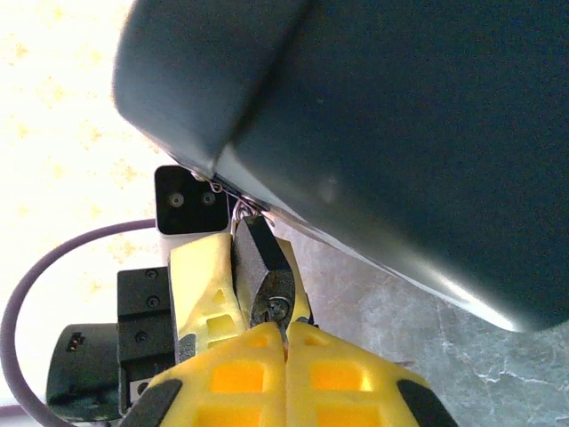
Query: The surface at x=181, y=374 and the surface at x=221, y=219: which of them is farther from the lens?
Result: The surface at x=221, y=219.
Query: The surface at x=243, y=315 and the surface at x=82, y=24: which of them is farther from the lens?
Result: The surface at x=82, y=24.
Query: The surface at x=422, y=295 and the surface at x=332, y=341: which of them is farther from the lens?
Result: The surface at x=422, y=295.
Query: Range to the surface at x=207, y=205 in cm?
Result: About 21.0 cm.
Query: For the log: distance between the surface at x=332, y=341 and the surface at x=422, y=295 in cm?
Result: About 13.0 cm.
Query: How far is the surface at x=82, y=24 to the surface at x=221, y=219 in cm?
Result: About 64.5 cm.
